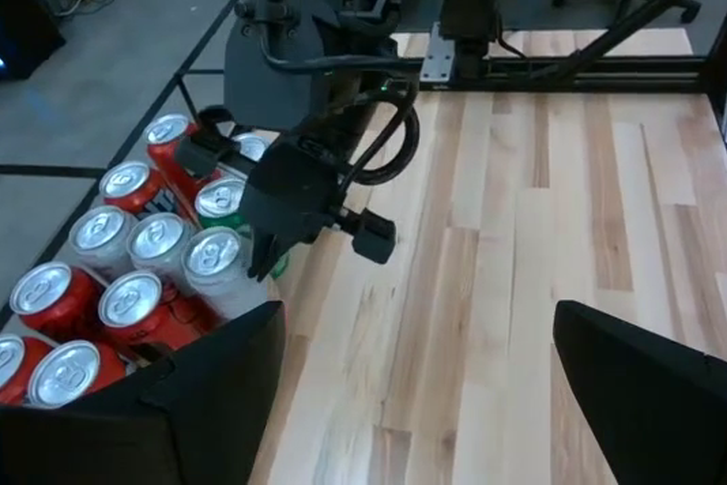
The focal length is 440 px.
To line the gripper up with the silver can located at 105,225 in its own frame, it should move 0.279 m to the left and 0.074 m down.
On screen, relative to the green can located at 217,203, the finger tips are lower.
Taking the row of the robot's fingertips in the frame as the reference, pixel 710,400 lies below it.
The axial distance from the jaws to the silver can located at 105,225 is 0.309 m.
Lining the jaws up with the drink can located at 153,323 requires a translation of 0.199 m to the left and 0.132 m down.
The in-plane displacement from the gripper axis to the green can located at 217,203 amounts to 0.167 m to the left and 0.053 m down.
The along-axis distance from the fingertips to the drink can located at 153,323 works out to 0.223 m.
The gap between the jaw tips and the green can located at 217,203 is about 0.358 m.
